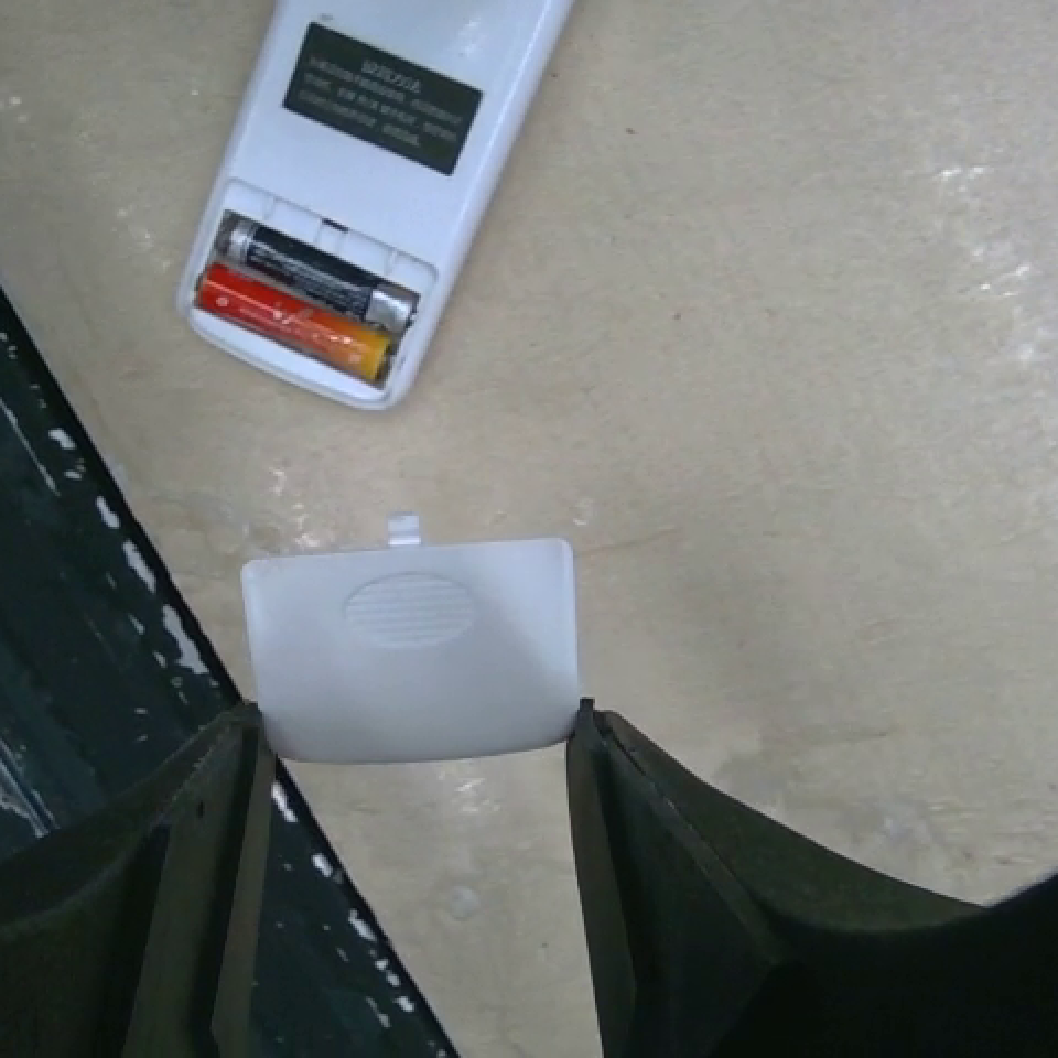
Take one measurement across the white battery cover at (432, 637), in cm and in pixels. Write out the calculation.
True span ≈ 4.8 cm
Edges: (251, 656), (575, 623)
Span in the image = √((575 - 251)² + (656 - 623)²) = 326 px
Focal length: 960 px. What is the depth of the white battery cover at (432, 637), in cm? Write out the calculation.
Depth = focal length · true span / span in the image = 960 · 4.8 / 326 = 14.1 cm
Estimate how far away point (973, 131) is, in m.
0.196
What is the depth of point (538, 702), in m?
0.142
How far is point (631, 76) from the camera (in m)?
0.199
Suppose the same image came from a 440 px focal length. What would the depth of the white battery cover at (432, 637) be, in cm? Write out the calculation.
Depth = focal length · true span / span in the image = 440 · 4.8 / 326 = 6.5 cm
